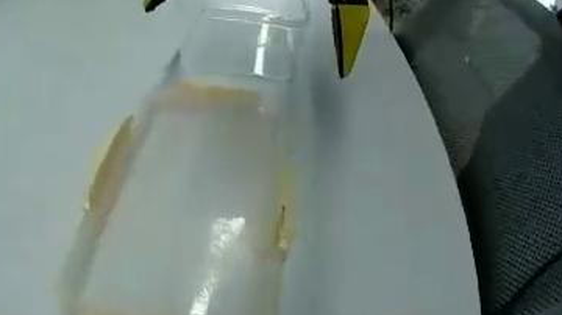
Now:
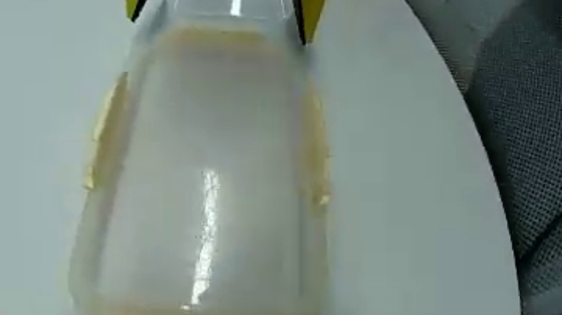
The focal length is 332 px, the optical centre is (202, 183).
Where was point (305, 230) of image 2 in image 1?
[265, 270]
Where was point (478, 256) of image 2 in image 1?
[436, 312]
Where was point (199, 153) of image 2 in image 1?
[184, 194]
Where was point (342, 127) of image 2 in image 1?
[317, 184]
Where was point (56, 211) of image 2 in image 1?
[58, 225]
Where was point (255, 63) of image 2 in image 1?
[248, 120]
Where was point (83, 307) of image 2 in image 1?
[66, 307]
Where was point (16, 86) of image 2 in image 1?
[39, 113]
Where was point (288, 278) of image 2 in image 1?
[243, 308]
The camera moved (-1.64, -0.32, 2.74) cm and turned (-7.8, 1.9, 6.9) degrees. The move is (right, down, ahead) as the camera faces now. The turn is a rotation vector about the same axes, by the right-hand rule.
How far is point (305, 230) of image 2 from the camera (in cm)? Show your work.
Same point in image 1: (265, 270)
Lens distortion: small
Without the rotation = (265, 270) rotated by (7.8, -1.9, -6.9) degrees = (259, 216)
Disparity in x = 259 − 305 = -46 px
Pixels from centre = 259 − 202 = 57 px
Depth = (focal length × move right − pixels from centre × move ahead) ÷ disparity = (332 × (-1.64) − 57 × 2.74) ÷ (-46) = (-544.48 − 156.18) ÷ (-46) = -700.66 ÷ (-46) = 15.2 cm
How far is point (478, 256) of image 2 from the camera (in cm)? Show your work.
Same point in image 1: (436, 312)
Lens distortion: too large to triangulate
Depth ≈ 14.0 cm
